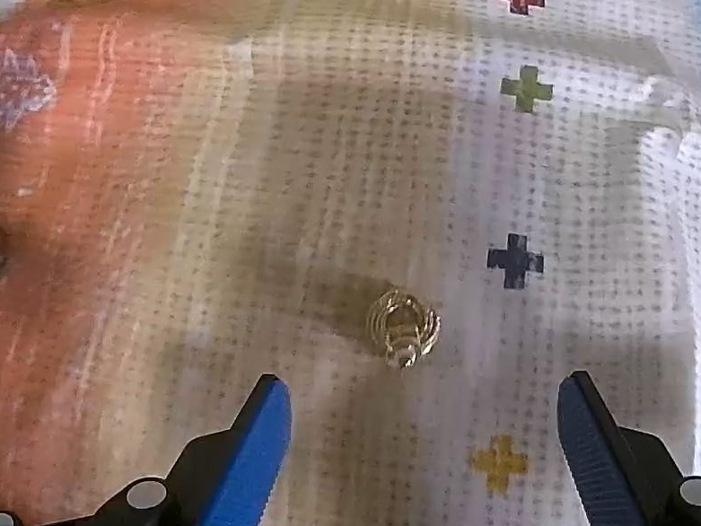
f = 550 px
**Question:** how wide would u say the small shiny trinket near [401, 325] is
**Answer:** 0.8 in.

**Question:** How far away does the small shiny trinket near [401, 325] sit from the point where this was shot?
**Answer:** 5.8 in.

